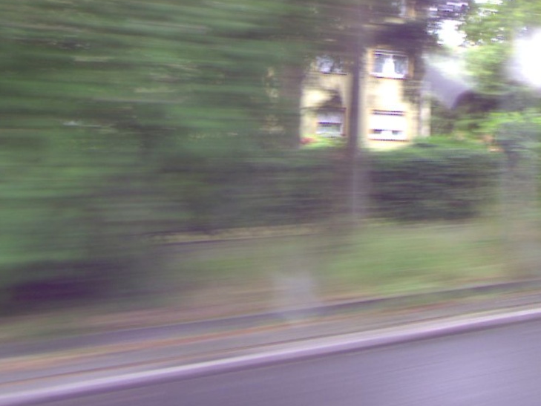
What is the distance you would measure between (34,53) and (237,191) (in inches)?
73.8

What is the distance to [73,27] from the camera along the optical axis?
4.64 metres

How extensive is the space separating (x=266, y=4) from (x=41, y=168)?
1.97 m

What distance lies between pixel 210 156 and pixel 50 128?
1.50 m

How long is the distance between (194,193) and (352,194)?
2.01 m

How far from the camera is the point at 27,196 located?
4599mm

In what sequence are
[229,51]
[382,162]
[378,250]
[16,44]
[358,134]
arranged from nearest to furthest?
[16,44], [229,51], [378,250], [358,134], [382,162]

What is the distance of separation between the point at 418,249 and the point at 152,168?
301 centimetres

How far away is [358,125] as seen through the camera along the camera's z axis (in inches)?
285

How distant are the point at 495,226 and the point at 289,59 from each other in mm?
3019

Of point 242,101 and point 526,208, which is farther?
point 526,208

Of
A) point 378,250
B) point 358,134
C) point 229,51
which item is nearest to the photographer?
point 229,51

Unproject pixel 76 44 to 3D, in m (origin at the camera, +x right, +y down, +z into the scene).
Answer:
(-1.22, -0.96, 4.60)

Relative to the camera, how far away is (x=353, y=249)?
22.1ft

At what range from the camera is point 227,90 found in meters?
5.04

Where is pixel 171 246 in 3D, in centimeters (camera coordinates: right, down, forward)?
(-72, 30, 547)

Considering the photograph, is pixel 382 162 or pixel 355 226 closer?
pixel 355 226

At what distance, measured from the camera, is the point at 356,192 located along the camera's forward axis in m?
7.17

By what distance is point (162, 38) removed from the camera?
4.80 meters

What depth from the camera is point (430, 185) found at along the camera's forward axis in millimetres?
14071

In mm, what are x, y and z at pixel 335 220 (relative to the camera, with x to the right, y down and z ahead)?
(627, 152, 6984)

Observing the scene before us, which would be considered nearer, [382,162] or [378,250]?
[378,250]

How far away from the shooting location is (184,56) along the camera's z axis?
14.9ft
